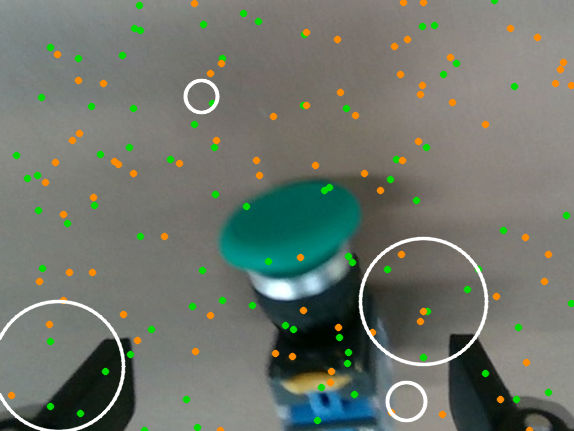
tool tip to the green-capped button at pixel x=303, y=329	2.2 centimeters
